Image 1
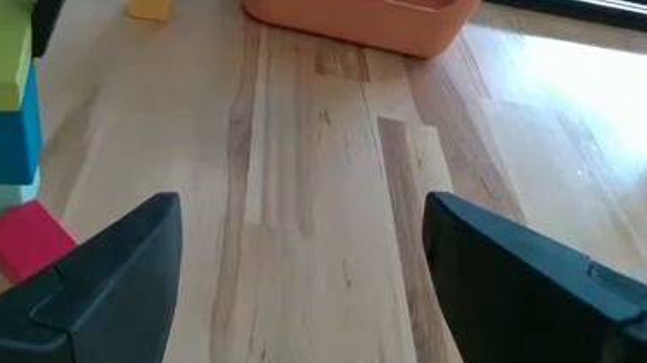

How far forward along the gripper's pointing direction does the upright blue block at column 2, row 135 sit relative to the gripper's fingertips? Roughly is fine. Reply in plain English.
Still 0.13 metres.
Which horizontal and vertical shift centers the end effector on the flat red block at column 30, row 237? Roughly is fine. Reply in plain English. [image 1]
0.12 metres left and 0.09 metres down to line up with the flat red block at column 30, row 237.
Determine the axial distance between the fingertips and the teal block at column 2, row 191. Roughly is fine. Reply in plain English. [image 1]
About 0.14 metres along the axis.
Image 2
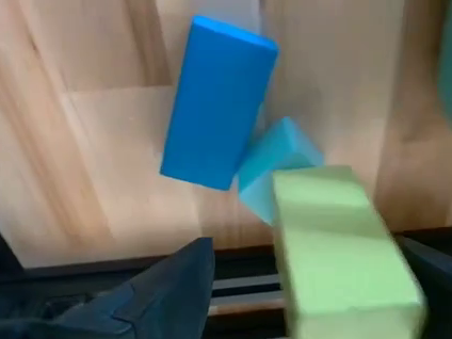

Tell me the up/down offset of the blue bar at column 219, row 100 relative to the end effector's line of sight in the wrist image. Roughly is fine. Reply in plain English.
Go 0.04 metres up.
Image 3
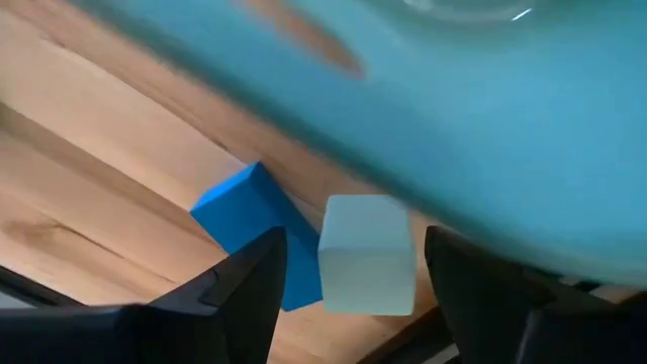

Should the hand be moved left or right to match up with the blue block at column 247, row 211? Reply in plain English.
That's left.
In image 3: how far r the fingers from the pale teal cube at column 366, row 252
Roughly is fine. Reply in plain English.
0.01 metres.
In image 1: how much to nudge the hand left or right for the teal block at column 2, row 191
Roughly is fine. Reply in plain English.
I'd say 0.13 metres left.
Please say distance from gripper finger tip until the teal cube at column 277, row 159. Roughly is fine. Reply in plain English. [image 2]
I'd put it at 0.04 metres.
